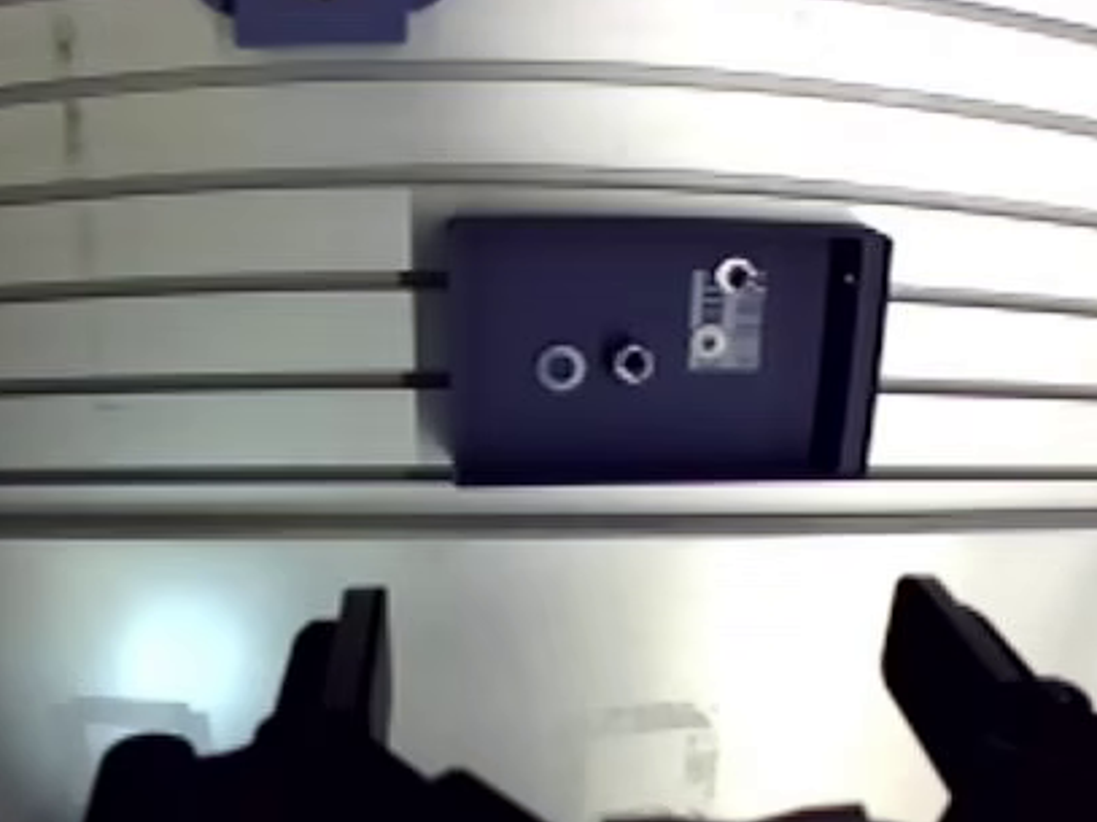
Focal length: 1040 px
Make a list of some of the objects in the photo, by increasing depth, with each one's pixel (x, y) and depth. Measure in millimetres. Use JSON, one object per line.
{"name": "silver metal nut", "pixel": [737, 273], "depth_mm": 476}
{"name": "silver metal nut", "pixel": [634, 365], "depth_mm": 492}
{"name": "dark blue plastic tray", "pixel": [583, 351], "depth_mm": 492}
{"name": "silver metal nut", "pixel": [561, 367], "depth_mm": 495}

